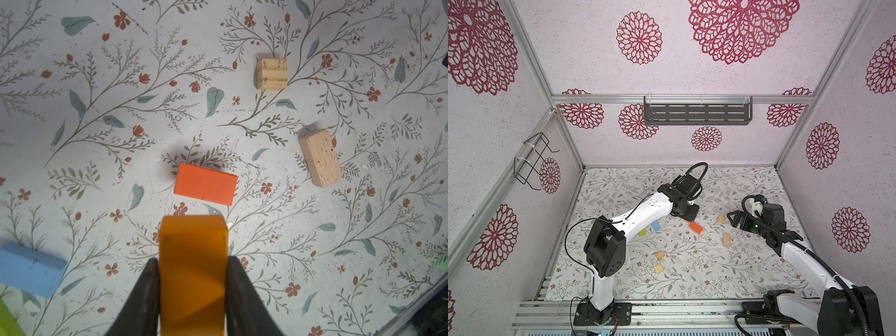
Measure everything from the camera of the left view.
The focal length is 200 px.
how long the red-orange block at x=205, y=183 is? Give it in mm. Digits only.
60
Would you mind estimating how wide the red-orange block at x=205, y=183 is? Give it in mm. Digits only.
30
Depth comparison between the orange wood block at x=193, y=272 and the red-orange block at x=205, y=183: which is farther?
red-orange block
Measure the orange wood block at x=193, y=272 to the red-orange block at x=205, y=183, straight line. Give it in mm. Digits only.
120
